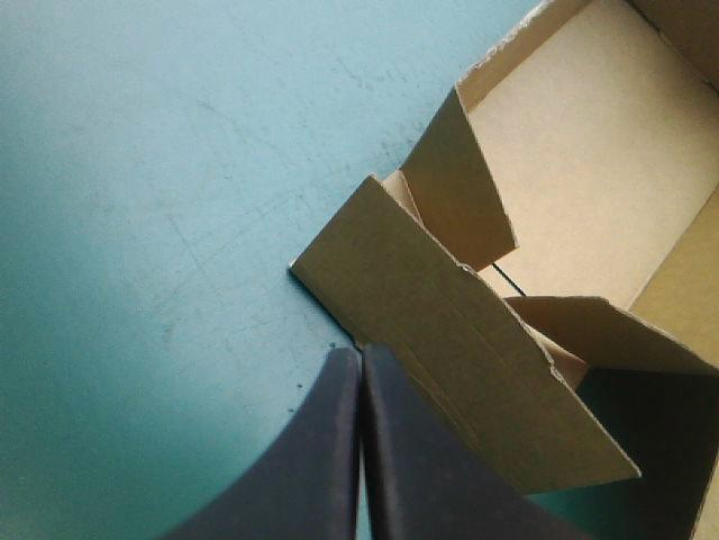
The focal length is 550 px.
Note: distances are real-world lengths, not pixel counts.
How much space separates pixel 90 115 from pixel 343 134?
0.509ft

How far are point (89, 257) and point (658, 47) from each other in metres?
0.483

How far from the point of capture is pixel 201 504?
0.283 meters

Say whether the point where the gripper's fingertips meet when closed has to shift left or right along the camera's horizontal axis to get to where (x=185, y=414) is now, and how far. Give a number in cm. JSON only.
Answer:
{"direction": "left", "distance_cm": 9.0}

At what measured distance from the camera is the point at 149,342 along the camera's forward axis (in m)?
0.301

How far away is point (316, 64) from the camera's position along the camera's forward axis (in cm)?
38.9

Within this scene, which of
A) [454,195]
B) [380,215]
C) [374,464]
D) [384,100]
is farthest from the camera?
[384,100]

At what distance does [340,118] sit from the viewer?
380mm

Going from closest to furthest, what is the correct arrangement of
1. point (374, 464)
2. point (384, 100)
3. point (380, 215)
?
point (374, 464) < point (380, 215) < point (384, 100)

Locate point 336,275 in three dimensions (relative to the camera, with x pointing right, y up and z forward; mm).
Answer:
(-10, -18, 303)

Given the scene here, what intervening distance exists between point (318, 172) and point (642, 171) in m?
0.262

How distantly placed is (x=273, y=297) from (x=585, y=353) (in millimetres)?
199

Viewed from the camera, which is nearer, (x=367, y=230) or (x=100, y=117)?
(x=367, y=230)

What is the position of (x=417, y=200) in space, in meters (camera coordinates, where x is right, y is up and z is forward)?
(0.041, 0.027, 0.364)

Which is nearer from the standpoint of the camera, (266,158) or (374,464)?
(374,464)

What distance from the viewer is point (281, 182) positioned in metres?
0.352

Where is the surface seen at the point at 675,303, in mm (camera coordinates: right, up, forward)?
(215, -41, 376)

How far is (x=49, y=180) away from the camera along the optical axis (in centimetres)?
31.3

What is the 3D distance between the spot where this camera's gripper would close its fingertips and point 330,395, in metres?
0.027

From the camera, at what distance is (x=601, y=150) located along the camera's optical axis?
437mm

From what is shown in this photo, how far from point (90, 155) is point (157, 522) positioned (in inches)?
7.95

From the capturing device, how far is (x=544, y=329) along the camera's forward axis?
34.4 centimetres

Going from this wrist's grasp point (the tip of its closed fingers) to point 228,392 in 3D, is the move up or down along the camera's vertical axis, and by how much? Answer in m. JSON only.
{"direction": "down", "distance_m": 0.050}

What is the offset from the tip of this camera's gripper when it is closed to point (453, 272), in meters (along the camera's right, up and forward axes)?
(0.042, 0.018, 0.126)

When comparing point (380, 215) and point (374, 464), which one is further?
point (380, 215)

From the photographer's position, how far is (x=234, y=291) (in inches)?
12.68

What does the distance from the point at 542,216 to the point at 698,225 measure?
5.17 inches
